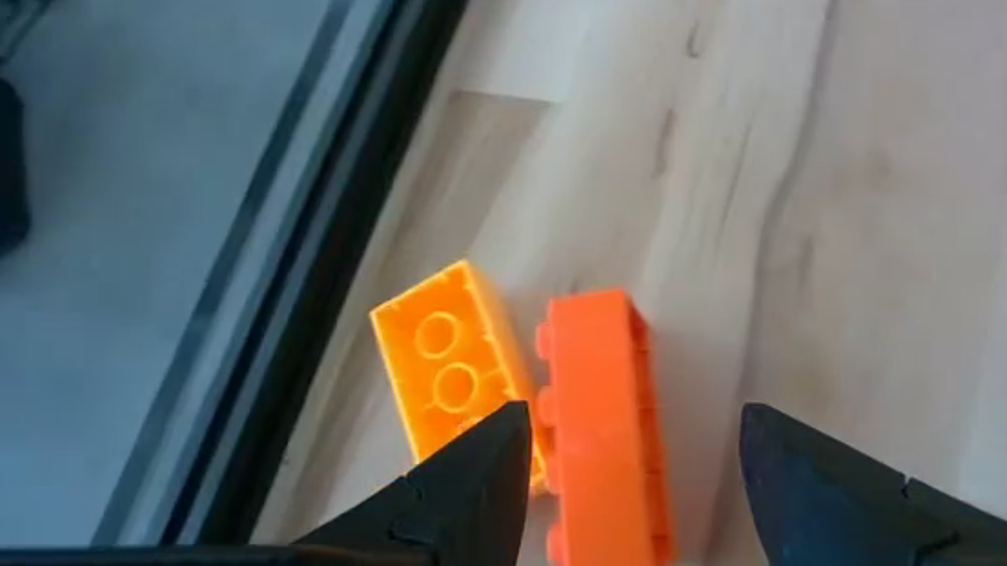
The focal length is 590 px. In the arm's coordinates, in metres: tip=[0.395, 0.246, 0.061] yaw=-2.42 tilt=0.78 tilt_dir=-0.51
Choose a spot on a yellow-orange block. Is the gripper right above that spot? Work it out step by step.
Yellow-orange block: at (448, 363)
Going straight down, the gripper lands at: (679, 459)
Error right in the image ≈ -0.058 m
Error up in the image ≈ 0.025 m
Image right, in the arm's axes = (cos(yaw), sin(yaw)) = (cos(-2.42), sin(-2.42)) = (-0.751, -0.661)
Image up, in the arm's axes = (-sin(yaw), cos(yaw)) = (0.661, -0.751)
Move = error right * image right + error up * image up = -0.058 * (-0.751, -0.661) + 0.025 * (0.661, -0.751) = (0.060, 0.020) m
Goal = tip + move = (0.395, 0.246) + (0.060, 0.020) = (0.455, 0.266) m
Length of the move = sqrt(0.060^2 + 0.020^2) = 0.063 m
Lined up (within 0.02 m)? 0.063 >= 0.02, so no
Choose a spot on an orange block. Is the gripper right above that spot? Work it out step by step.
Orange block: at (603, 437)
Going straight down, the gripper lands at: (679, 459)
Error right in the image ≈ -0.013 m
Error up in the image ≈ 0.002 m
Image right, in the arm's axes = (cos(yaw), sin(yaw)) = (cos(-2.42), sin(-2.42)) = (-0.751, -0.661)
Image up, in the arm's axes = (-sin(yaw), cos(yaw)) = (0.661, -0.751)
Move = error right * image right + error up * image up = -0.013 * (-0.751, -0.661) + 0.002 * (0.661, -0.751) = (0.011, 0.007) m
Goal = tip + move = (0.395, 0.246) + (0.011, 0.007) = (0.406, 0.253) m
Length of the move = sqrt(0.011^2 + 0.007^2) = 0.013 m
Lined up (within 0.02 m)? 0.013 < 0.02, so yes
